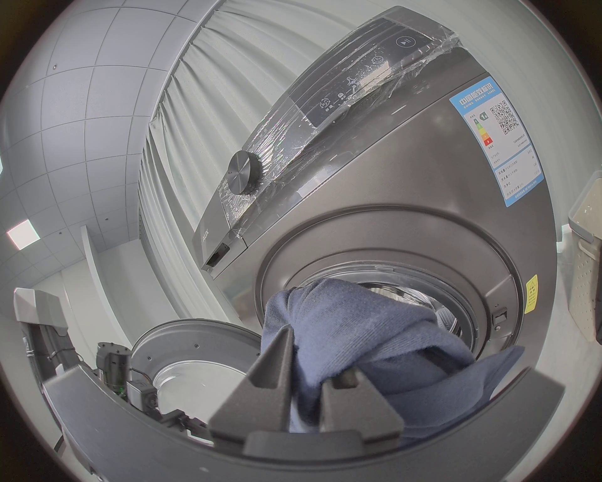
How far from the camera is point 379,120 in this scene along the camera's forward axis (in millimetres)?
116

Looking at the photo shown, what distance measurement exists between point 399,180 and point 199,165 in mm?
1377

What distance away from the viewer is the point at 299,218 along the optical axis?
19.2 centimetres

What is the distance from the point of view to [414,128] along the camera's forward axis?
0.346 feet

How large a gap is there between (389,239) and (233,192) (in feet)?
0.669

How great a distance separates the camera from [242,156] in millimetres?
189

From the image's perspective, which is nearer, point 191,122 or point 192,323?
point 192,323

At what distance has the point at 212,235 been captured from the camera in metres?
0.294

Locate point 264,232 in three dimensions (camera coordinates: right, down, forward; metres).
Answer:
(-0.052, -0.011, 0.228)

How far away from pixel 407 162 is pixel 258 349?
0.381m

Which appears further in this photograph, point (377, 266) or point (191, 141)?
point (191, 141)

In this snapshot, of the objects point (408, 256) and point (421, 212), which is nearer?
point (421, 212)

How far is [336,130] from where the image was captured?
5.30 inches

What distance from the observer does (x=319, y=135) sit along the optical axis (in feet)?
0.462

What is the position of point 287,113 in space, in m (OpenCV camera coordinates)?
(-0.015, -0.144, 0.155)

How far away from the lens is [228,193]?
0.794ft

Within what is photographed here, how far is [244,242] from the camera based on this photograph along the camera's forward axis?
0.836 feet

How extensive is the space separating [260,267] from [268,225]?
0.082 m

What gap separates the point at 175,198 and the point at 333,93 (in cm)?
168.3

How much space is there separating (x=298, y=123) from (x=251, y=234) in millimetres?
164

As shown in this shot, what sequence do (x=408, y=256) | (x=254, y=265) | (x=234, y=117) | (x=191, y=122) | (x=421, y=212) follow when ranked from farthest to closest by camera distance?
(x=191, y=122) → (x=234, y=117) → (x=254, y=265) → (x=408, y=256) → (x=421, y=212)

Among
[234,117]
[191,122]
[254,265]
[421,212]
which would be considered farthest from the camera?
[191,122]

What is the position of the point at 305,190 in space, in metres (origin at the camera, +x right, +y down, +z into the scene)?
(0.005, -0.055, 0.175)
